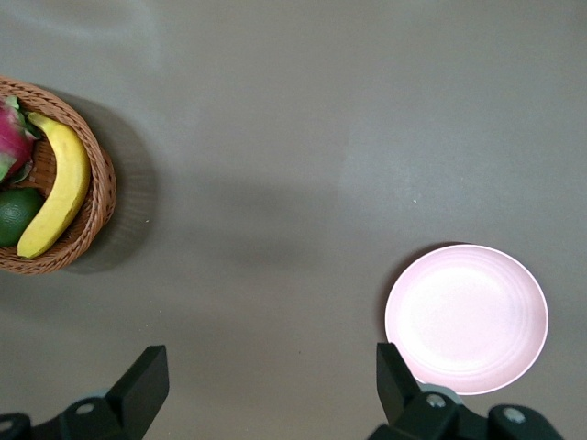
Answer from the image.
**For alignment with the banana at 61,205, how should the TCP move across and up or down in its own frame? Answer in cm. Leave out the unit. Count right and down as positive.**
-29.7, -4.5

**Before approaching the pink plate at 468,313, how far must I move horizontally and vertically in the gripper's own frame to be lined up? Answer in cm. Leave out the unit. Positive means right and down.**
24.0, 9.6

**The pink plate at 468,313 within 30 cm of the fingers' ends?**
no

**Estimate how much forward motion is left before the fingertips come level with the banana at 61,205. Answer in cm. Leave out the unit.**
31.4

